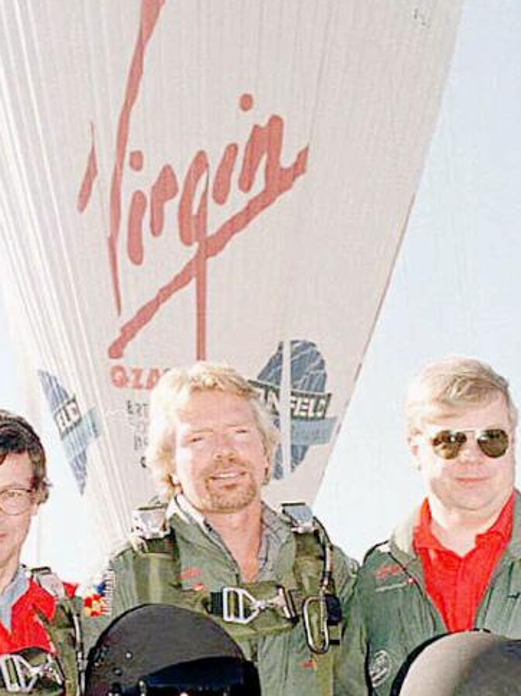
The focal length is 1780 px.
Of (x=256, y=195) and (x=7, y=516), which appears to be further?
(x=256, y=195)

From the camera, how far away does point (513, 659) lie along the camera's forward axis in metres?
3.84

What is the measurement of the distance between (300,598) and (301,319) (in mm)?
11244

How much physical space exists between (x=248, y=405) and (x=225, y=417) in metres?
0.08

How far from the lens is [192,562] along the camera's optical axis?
4296 millimetres

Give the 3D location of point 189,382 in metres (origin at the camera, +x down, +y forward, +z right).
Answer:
(0.08, 4.36, -0.17)

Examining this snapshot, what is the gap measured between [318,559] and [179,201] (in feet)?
34.8

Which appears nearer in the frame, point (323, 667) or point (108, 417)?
point (323, 667)

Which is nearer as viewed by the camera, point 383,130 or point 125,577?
point 125,577

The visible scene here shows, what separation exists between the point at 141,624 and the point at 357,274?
12083 mm

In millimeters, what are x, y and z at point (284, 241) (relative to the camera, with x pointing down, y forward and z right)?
(-905, 15138, 202)

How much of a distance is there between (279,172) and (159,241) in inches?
50.6

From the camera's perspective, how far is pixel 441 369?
166 inches

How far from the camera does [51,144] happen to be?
50.4 ft

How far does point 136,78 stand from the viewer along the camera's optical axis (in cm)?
1516

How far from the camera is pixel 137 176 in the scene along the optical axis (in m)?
14.9

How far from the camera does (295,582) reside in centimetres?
435

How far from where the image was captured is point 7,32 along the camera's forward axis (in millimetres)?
15703

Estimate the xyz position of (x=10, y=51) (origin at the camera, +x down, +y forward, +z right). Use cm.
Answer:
(-263, 1572, -222)

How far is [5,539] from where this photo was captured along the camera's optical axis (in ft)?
13.4

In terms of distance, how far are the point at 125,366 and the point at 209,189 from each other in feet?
5.41
